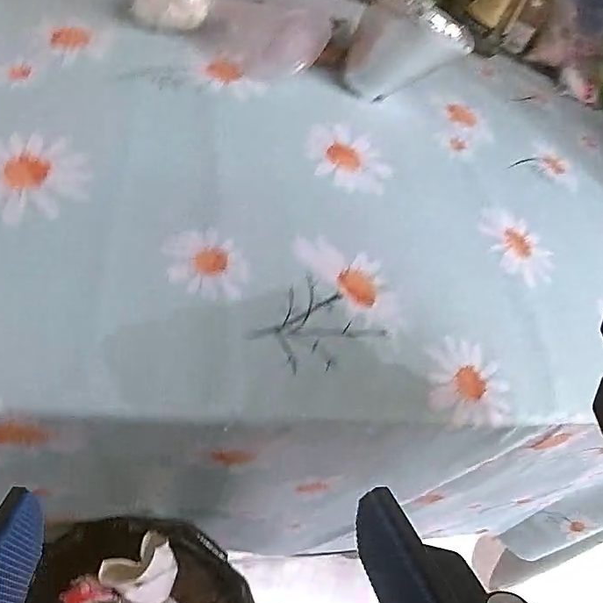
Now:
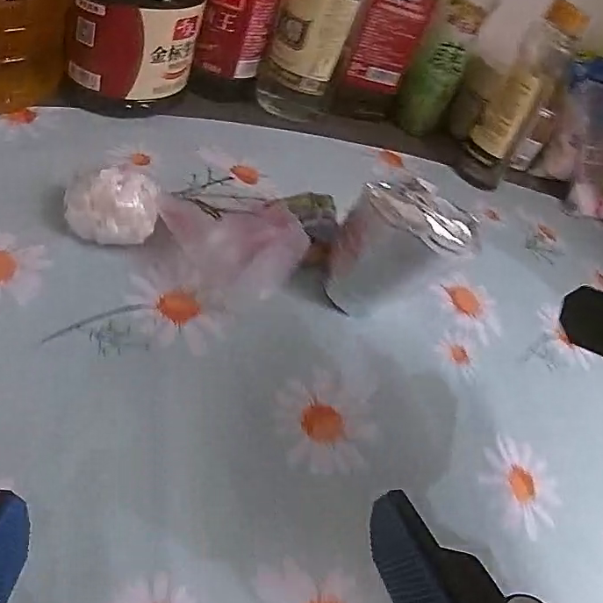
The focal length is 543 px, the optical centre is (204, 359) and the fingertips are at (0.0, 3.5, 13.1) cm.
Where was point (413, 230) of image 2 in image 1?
[415, 15]
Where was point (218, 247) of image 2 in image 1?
[257, 33]
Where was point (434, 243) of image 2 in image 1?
[431, 25]
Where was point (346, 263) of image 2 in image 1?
[360, 55]
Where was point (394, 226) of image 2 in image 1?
[399, 15]
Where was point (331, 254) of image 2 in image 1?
[347, 56]
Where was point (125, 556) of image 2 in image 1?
[179, 217]
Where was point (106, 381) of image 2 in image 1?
[165, 108]
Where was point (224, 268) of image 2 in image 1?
[261, 47]
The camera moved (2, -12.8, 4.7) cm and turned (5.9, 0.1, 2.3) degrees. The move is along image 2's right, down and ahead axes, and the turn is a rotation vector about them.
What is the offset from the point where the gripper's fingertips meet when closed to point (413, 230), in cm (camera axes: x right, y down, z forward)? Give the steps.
In image 1: (415, 15)
Lens distortion: too large to triangulate
Depth by eye ~ 24.9 cm
Right of the camera ~ 10.4 cm
Down from the camera ~ -6.4 cm
Offset = (right, down, depth) - fingertips = (10.4, -6.4, 24.9) - (0.0, 3.5, 13.1) = (10.4, -9.9, 11.8) cm
Between the fingers? no
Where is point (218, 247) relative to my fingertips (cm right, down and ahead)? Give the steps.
In image 1: (257, 33)
Lens distortion: too large to triangulate
Depth by eye ~ 26.8 cm
Right of the camera = (x - centre x) * depth / focal length = (218 - 204) * 26.8 / 543 = 0.7 cm
Down from the camera = (y - centre y) * depth / focal length = (247 - 359) * 26.8 / 543 = -5.5 cm
Offset = (right, down, depth) - fingertips = (0.7, -5.5, 26.8) - (0.0, 3.5, 13.1) = (0.7, -9.0, 13.7) cm
Between the fingers? no
